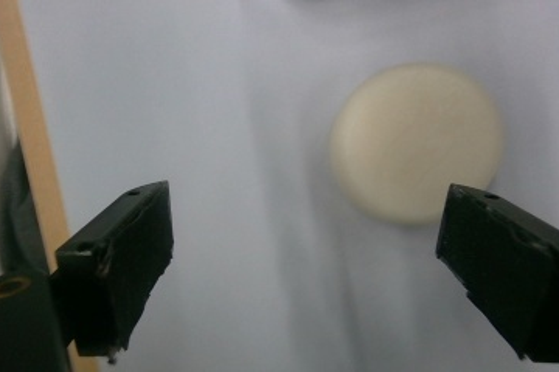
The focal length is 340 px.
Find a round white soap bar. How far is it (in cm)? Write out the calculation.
Position in the image: (416, 135)
Endpoints: (344, 188), (486, 93)
Span in pixels = √((486 − 344)² + (188 − 93)²) = 171 px
Physical span ≈ 6.3 cm
Depth = focal length × physical span / span in pixels = 340 × 6.3 / 171 = 12.5 cm
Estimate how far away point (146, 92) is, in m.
0.17
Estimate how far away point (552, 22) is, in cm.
15.3
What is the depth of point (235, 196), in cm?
17.3
